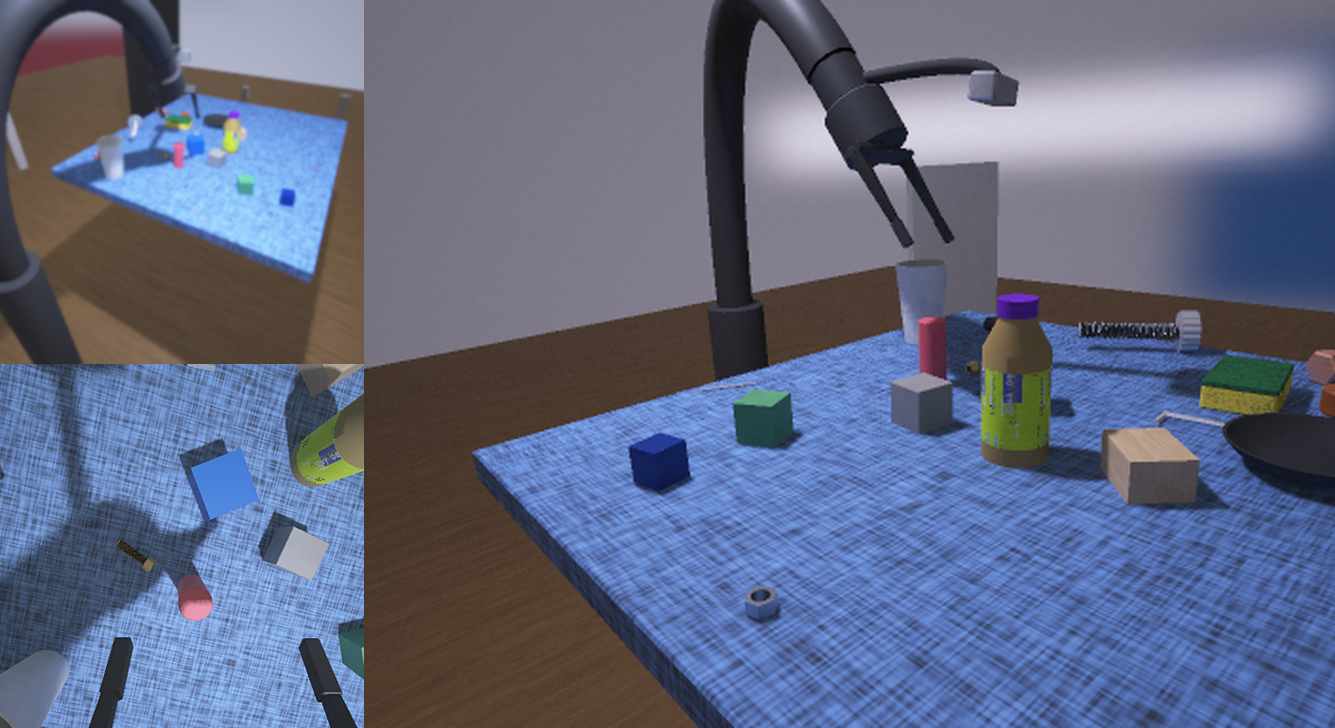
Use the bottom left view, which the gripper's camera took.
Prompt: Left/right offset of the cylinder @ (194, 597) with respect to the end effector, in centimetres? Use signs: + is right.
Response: -1.1

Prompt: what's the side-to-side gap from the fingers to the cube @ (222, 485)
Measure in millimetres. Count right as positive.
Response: 13

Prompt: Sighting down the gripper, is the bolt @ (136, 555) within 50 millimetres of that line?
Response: Nope

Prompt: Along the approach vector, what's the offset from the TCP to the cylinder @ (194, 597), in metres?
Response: 0.067

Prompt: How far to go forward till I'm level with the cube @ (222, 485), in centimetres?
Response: 14.0

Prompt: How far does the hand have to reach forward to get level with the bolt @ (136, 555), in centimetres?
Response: 13.0

